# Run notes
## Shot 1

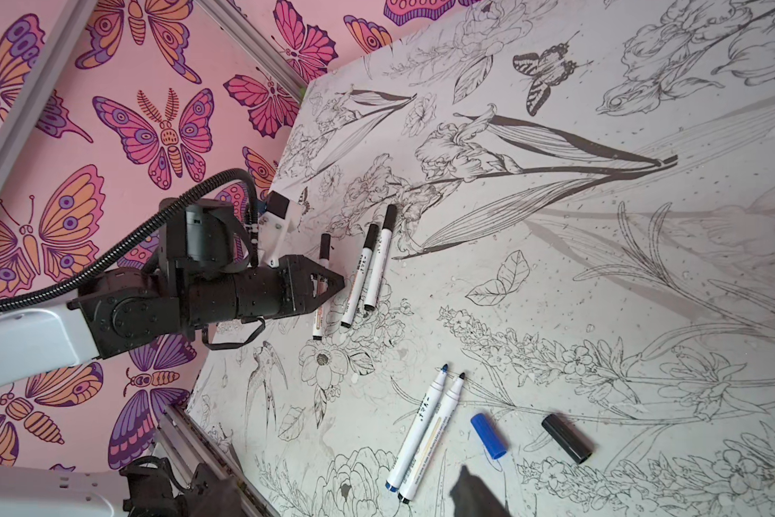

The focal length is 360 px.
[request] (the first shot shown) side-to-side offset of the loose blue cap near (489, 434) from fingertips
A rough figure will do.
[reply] Probably 12 cm right.
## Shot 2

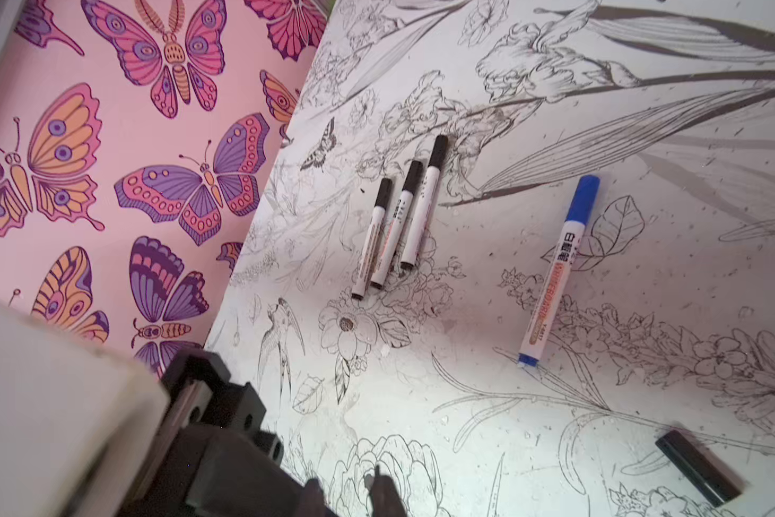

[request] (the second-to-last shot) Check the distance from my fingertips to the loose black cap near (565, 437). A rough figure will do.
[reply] Looks like 24 cm.
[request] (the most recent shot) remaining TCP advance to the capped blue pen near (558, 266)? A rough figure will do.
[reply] 17 cm or so.
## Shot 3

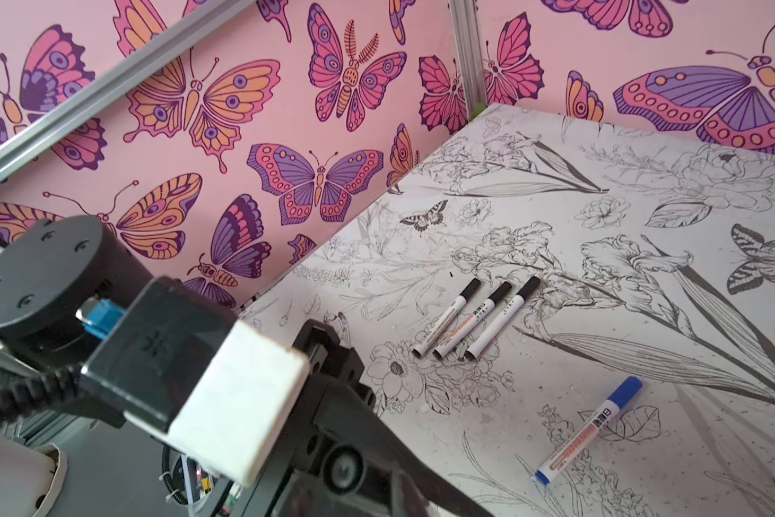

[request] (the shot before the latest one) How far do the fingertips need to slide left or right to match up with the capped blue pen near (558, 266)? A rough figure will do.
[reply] It's 15 cm right.
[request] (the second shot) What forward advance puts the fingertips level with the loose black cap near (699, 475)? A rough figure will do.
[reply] Approx. 6 cm.
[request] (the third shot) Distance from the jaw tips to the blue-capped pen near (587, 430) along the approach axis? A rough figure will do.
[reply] Something like 19 cm.
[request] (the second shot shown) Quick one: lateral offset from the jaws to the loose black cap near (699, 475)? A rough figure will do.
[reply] About 18 cm right, I think.
